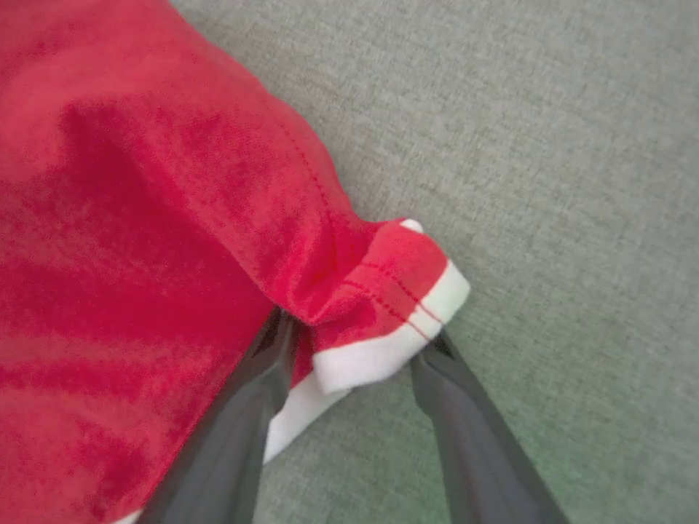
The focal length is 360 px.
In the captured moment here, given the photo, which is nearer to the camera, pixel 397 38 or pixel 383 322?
pixel 383 322

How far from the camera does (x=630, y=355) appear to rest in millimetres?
98

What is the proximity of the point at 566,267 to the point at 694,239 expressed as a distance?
4.4 cm

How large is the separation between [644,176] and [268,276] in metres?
0.118

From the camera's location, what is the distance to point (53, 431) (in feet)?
0.316

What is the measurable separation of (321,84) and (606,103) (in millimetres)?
92

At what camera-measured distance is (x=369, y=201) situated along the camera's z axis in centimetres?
10.5

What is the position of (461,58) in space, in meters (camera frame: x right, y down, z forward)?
(0.036, -0.066, 0.115)

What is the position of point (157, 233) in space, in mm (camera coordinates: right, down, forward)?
(-55, -8, 102)

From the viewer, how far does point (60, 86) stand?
0.329 feet

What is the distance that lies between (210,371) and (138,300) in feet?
0.096

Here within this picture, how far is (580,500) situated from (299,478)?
74 mm

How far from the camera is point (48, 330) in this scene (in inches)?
3.96

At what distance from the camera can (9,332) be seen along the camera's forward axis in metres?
0.100

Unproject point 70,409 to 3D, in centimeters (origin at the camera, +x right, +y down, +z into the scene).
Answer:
(-7.7, 4.1, 9.7)

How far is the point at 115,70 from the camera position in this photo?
0.320 feet

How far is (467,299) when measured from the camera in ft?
0.328

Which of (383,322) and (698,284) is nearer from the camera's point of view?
(383,322)

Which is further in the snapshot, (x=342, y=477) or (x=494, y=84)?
(x=494, y=84)

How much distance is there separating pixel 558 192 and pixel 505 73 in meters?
0.043

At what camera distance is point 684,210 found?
0.349 ft
